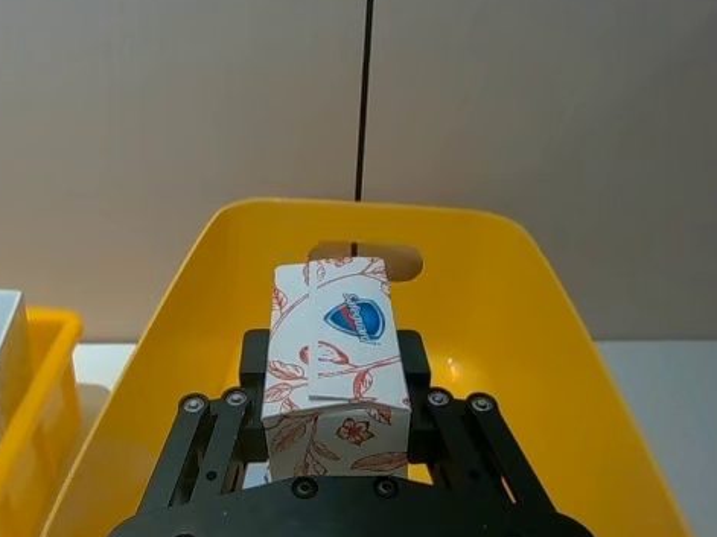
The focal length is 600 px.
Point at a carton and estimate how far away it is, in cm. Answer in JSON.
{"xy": [332, 362], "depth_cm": 15.1}
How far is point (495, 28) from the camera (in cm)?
36.2
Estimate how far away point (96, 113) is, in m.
0.381
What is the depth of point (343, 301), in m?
0.164
